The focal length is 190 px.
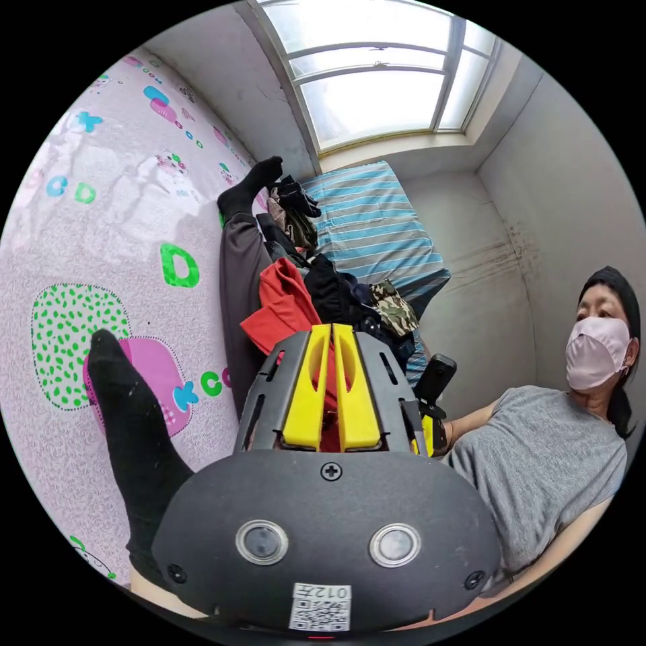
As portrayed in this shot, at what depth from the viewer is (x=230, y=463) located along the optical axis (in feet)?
0.150

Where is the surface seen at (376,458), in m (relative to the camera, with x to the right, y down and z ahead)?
(0.016, 0.040, 0.049)

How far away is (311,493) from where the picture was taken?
0.041 m

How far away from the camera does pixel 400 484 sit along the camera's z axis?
0.042 meters

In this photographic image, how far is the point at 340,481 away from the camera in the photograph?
0.044m

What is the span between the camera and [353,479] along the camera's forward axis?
0.044 m

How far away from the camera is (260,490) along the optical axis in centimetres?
4.0

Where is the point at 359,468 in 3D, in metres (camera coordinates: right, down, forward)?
(0.010, 0.041, 0.047)

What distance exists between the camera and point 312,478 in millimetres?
44

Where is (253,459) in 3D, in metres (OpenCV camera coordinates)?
(-0.022, 0.040, 0.048)

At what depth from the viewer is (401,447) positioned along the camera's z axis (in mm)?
56

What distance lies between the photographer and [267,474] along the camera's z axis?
44 millimetres
